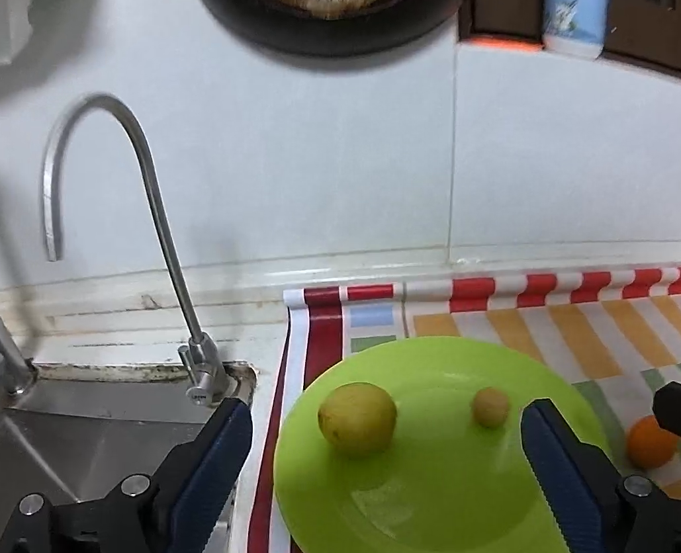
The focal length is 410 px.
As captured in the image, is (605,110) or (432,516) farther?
(605,110)

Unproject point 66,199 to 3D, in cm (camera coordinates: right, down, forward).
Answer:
(-28.6, -8.2, 34.7)

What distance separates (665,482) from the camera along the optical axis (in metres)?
0.188

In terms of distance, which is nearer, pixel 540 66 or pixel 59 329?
pixel 540 66

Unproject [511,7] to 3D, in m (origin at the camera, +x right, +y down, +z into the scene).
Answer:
(0.157, -0.267, 0.308)

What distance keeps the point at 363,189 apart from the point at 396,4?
160mm

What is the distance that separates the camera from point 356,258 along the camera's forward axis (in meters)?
0.382

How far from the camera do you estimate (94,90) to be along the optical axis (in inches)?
11.46

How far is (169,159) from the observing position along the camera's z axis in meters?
0.331

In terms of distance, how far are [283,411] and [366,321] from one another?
12.5 centimetres

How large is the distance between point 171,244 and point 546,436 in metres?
0.257

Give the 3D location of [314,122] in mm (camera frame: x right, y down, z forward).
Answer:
(-24, -126, 316)

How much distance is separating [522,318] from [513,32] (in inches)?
11.36

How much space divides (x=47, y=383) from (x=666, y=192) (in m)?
0.717

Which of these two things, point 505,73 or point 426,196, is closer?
point 505,73

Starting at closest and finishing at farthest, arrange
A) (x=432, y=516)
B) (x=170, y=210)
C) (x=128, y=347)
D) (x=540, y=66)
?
(x=432, y=516), (x=540, y=66), (x=170, y=210), (x=128, y=347)

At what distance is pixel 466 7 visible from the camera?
0.314 m

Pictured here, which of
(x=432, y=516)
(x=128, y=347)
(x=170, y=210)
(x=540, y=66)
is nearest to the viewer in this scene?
(x=432, y=516)

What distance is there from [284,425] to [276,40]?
27.7cm

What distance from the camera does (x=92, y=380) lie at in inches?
14.15

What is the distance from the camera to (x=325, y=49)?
271mm

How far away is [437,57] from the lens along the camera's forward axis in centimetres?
28.4

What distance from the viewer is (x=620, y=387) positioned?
0.894 feet
